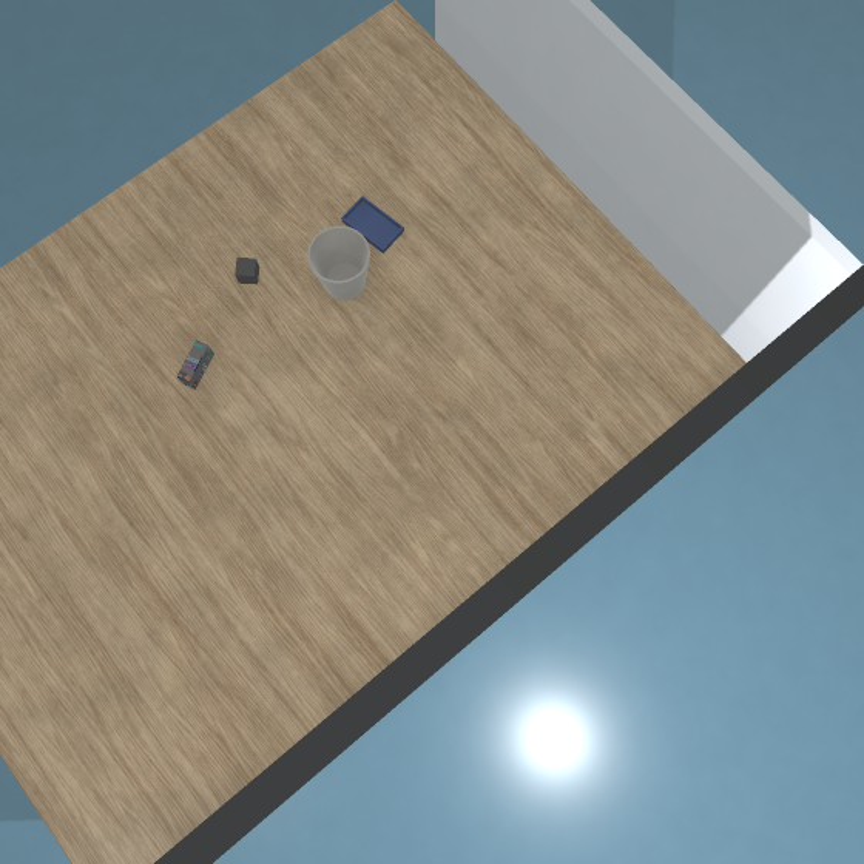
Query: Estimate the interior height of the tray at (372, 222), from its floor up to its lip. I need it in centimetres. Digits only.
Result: 1
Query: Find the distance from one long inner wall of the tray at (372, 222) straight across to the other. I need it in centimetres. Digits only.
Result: 4
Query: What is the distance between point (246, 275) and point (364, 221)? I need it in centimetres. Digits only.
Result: 18
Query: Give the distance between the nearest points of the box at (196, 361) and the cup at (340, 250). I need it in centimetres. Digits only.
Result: 16
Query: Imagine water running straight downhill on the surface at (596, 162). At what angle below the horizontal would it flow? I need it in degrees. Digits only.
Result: 90
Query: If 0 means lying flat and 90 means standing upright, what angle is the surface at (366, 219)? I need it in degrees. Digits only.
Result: 1
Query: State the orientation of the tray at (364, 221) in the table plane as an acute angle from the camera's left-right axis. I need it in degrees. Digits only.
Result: 40
